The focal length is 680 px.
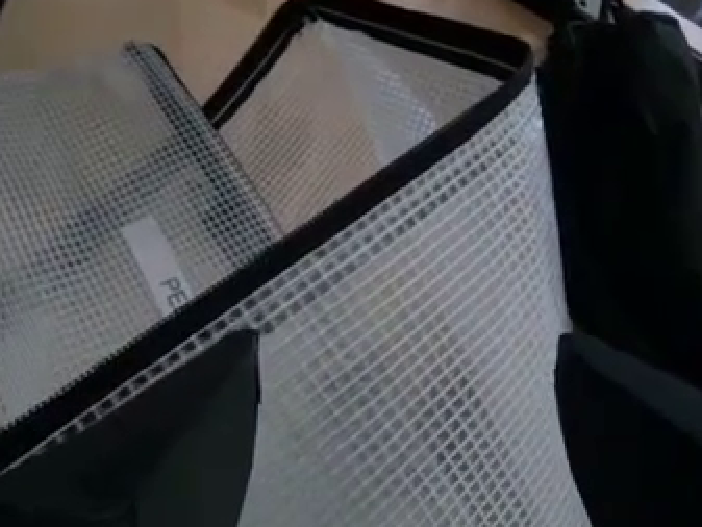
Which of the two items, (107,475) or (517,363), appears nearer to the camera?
(107,475)

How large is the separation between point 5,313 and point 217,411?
0.565 feet

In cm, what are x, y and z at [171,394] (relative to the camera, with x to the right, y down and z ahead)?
(-2.1, 1.6, 8.1)

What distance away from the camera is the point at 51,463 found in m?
0.064

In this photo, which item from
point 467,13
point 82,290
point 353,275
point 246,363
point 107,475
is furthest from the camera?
point 467,13

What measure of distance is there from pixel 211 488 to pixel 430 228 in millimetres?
73

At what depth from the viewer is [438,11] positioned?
487 millimetres

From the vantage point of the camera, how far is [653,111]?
1.167ft

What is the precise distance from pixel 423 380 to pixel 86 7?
0.853 feet

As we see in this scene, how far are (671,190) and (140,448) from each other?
345 millimetres

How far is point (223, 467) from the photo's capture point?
84 mm

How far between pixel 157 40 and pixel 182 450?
0.291 m

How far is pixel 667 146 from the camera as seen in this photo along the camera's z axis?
351 millimetres

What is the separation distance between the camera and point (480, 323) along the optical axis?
0.143 meters

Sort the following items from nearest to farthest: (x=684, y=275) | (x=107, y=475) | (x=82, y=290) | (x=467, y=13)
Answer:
(x=107, y=475), (x=82, y=290), (x=684, y=275), (x=467, y=13)

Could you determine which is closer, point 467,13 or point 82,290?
point 82,290

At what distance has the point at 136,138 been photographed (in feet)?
0.953

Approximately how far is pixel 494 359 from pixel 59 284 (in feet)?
0.533

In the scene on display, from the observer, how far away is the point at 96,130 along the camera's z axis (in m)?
0.280

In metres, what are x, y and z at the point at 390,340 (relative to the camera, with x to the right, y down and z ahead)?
(0.008, 0.015, 0.132)

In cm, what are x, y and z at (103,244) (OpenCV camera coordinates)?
(-9.4, -0.7, 25.4)

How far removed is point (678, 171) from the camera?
1.151ft

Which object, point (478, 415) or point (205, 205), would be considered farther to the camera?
point (205, 205)
